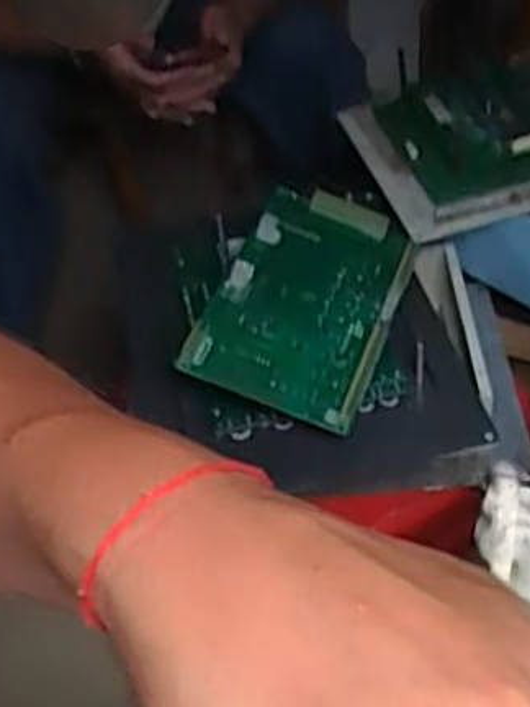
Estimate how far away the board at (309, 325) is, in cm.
69.7
